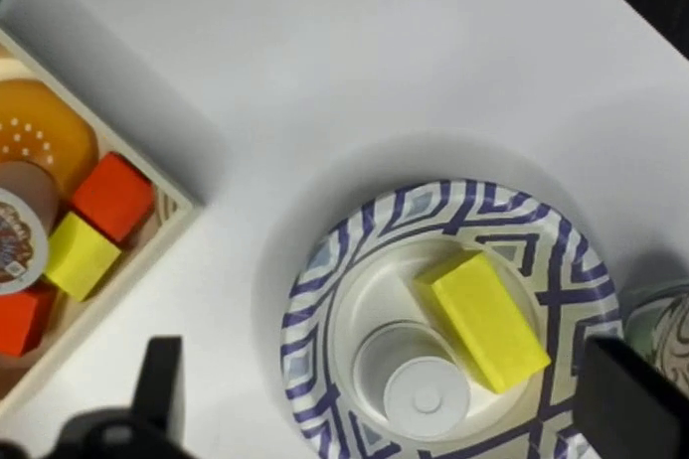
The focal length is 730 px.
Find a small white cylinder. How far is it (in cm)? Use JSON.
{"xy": [427, 398], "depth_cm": 31.1}
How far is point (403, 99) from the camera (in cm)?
34.6
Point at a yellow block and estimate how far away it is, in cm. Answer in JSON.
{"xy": [488, 324], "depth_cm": 32.1}
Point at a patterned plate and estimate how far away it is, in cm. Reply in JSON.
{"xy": [306, 358], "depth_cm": 32.0}
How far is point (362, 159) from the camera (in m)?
0.349
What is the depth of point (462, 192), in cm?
31.1
